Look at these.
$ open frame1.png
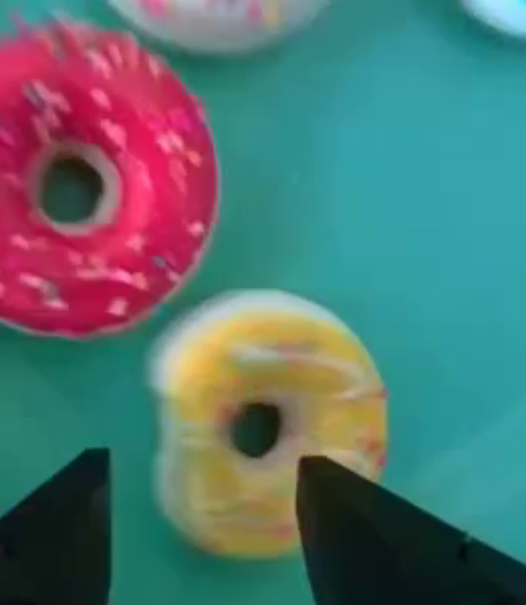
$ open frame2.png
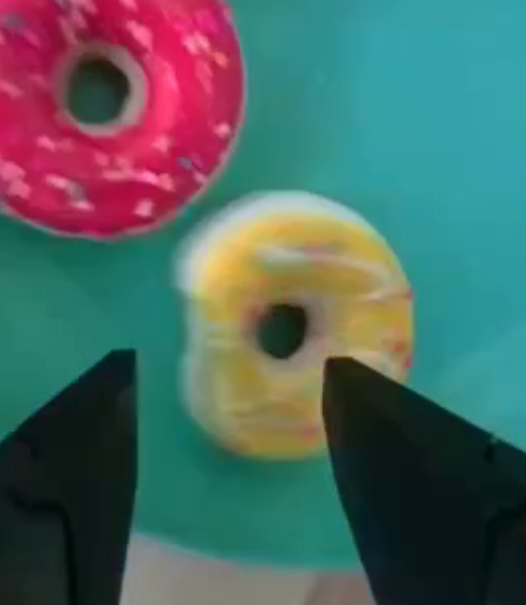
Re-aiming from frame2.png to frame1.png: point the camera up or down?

up

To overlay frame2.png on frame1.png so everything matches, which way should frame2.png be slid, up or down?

down

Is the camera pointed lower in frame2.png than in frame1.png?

yes

